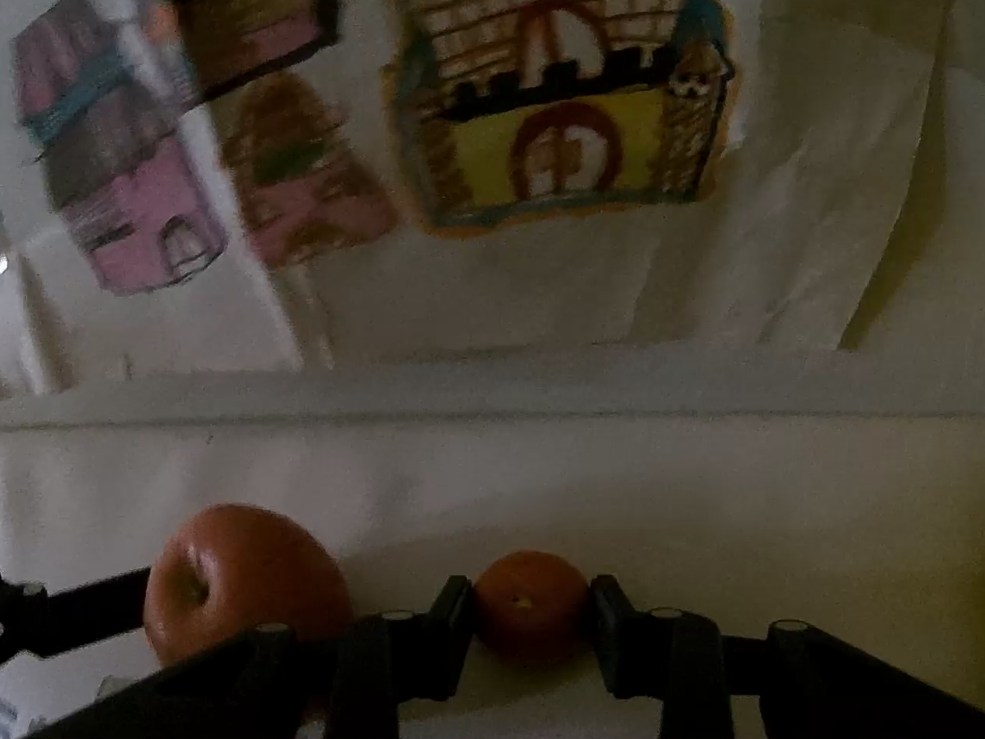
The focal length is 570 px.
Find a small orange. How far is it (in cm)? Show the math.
Location: (530, 598)
Edge pixels: (518, 660), (538, 551)
Apparent size = sqrt((538 - 518)**2 + (660 - 551)**2) = 111 px
Real size ~ 2.8 cm
Distance = focal length * real size / apparent size = 570 * 2.8 / 111 = 14.4 cm
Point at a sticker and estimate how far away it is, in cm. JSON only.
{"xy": [564, 69], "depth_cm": 11.1}
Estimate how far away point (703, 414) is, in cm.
20.3
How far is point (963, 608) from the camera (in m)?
0.145
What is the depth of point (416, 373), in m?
0.197
